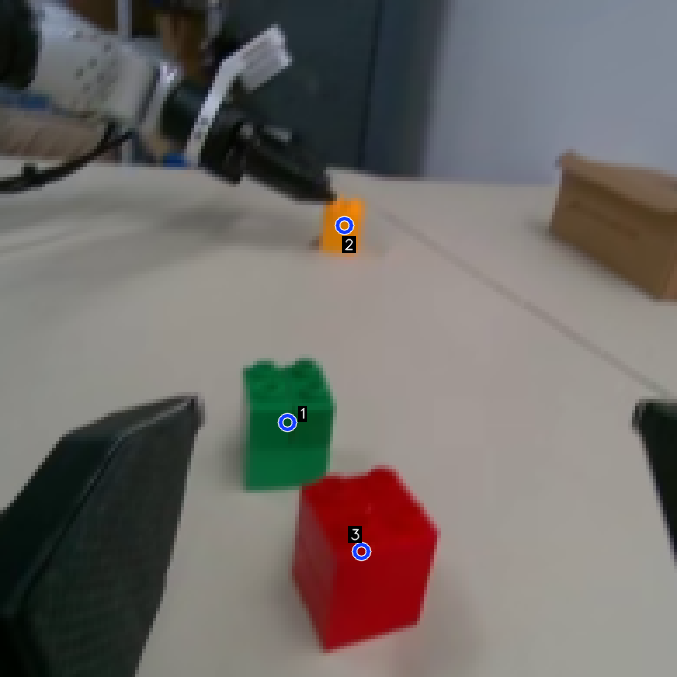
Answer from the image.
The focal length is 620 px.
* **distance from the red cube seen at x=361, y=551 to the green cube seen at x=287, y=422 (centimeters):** 7.4
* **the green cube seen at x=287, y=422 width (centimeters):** 3.2
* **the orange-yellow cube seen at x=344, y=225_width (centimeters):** 3.1
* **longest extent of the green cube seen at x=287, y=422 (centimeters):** 4.7
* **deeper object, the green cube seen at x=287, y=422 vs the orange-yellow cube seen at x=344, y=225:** orange-yellow cube
